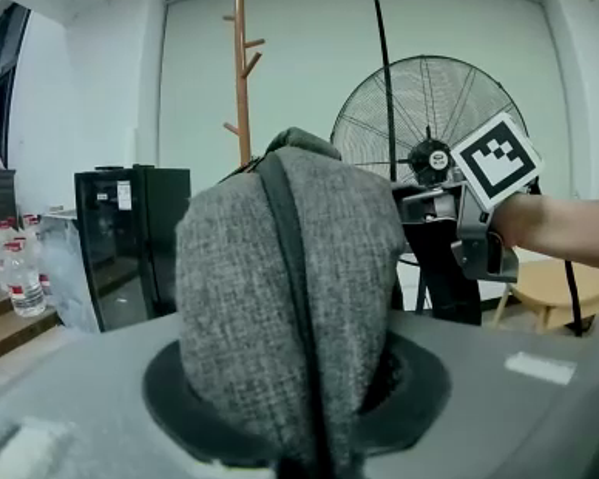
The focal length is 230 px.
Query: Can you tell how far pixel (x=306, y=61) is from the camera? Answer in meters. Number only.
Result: 1.271
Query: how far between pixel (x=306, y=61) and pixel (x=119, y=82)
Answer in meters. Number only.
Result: 1.419
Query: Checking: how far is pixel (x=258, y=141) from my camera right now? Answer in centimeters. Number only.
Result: 145.2
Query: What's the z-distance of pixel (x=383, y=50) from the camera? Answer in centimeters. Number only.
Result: 121.6
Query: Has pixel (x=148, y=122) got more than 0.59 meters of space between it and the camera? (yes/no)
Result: yes
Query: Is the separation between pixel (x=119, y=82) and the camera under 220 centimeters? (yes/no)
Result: yes
